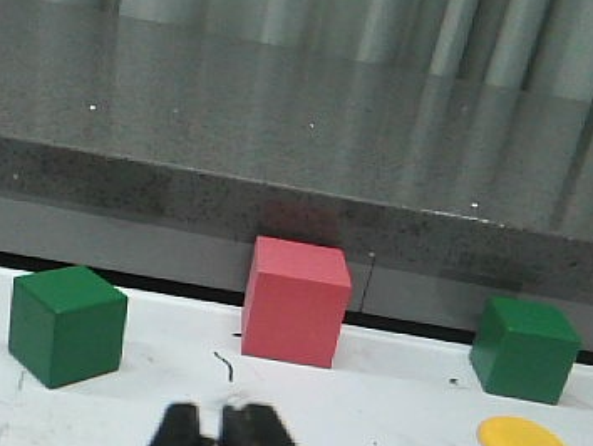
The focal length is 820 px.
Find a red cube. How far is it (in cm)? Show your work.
Location: (300, 280)
Endpoints: (287, 361), (306, 245)
Size in the image = sqrt((306 - 287)^2 + (361 - 245)^2) = 118 px
Actual size: about 7.8 cm
Distance from the camera = focal length * actual size / size in the image = 820 * 7.8 / 118 = 54.2 cm
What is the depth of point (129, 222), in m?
0.57
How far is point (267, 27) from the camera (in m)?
1.13
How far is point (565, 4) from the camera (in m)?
1.13
